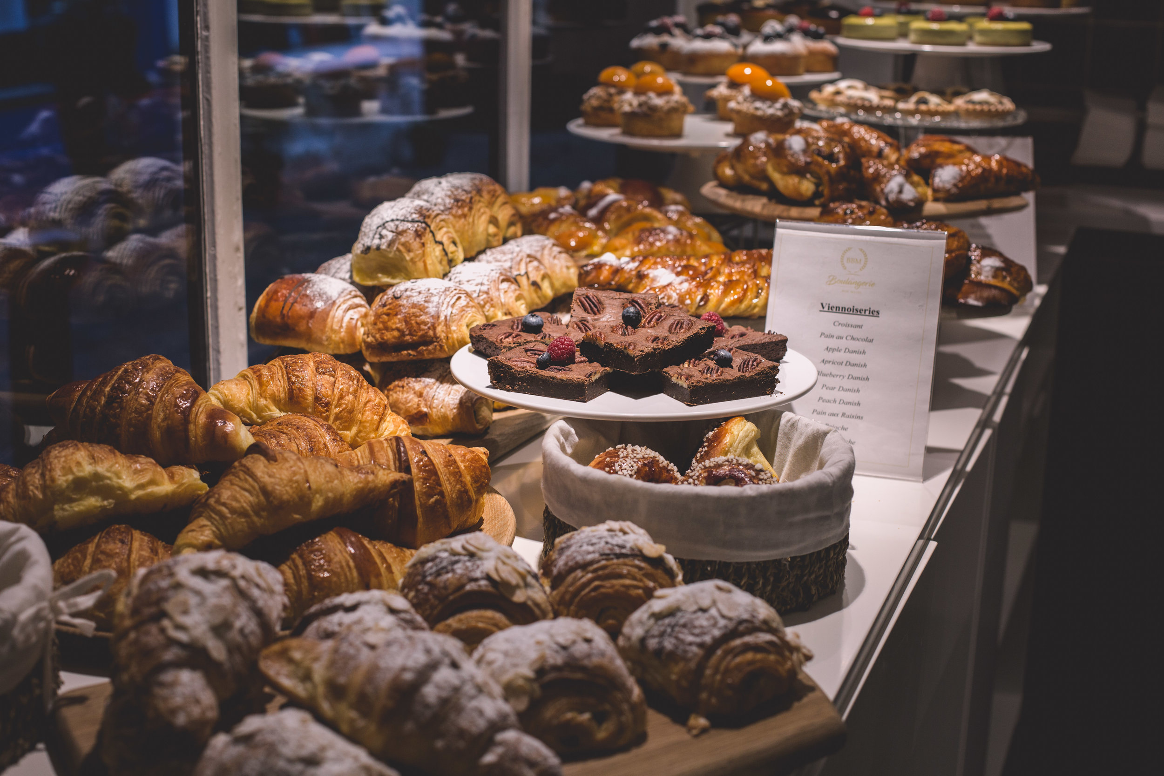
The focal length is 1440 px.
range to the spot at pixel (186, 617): 0.732 meters
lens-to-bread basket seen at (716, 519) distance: 0.903 meters
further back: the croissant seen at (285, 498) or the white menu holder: the white menu holder
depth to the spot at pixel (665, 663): 0.792 meters
